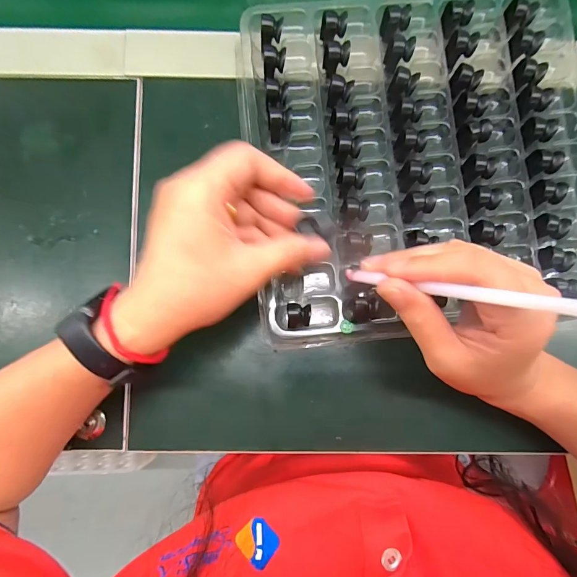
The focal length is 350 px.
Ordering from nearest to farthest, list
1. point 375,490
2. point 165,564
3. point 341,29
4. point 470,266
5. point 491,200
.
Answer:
point 470,266 < point 165,564 < point 375,490 < point 491,200 < point 341,29

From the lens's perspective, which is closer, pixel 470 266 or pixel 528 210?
pixel 470 266

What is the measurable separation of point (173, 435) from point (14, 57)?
1.122ft

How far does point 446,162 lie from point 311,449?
0.246 metres

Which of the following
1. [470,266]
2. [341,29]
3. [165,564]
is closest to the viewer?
[470,266]

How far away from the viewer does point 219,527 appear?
199mm

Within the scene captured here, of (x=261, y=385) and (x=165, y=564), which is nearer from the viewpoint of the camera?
(x=165, y=564)

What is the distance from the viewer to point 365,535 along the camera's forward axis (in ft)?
0.646

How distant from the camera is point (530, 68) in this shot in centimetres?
27.8

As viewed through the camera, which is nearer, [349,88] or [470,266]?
[470,266]

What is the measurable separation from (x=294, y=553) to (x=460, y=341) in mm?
155

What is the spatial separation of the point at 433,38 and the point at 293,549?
1.246 feet

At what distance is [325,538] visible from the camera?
198 mm

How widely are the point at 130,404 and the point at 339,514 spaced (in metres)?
0.175

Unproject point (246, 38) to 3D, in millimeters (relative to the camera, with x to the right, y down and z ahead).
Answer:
(-31, -184, 289)

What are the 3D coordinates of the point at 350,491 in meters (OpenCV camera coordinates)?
(0.044, 0.145, 0.233)

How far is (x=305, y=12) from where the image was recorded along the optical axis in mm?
293

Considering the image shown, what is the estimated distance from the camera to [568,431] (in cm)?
20.9

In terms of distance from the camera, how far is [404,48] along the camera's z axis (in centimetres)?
28.3

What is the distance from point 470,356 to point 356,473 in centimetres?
13.5

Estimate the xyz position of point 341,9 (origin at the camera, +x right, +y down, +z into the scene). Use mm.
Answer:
(41, -208, 293)

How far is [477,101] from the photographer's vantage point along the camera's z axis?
276mm

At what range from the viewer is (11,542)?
0.660 ft
